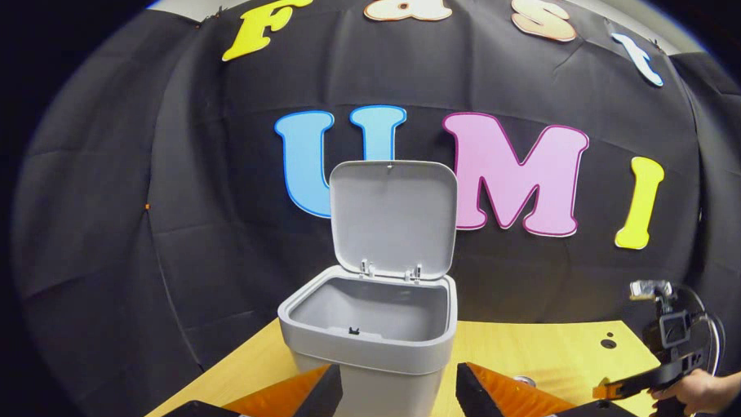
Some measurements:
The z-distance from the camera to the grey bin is 474mm.
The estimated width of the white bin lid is 194mm.
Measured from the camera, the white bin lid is 375mm away.
